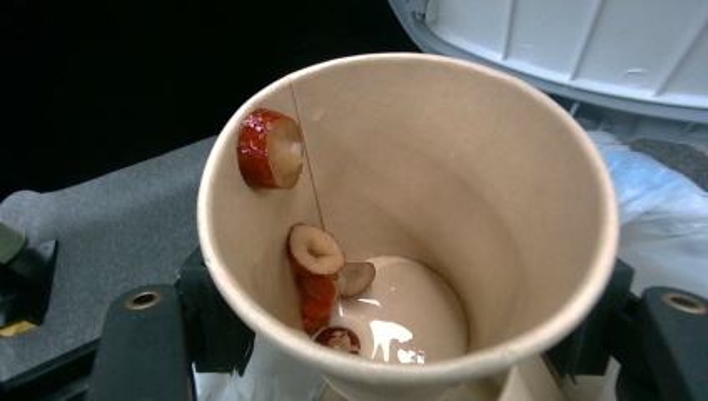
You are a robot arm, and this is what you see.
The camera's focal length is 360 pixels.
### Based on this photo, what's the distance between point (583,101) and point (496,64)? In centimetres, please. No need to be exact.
4 cm

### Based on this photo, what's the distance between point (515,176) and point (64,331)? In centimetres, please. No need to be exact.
139 cm

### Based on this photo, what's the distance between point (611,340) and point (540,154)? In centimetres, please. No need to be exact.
4 cm

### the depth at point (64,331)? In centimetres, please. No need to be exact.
Somewhere near 108 cm.

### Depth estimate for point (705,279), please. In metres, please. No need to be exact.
Point (705,279) sits about 0.14 m away.

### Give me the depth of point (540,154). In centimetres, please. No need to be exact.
8 cm from the camera.

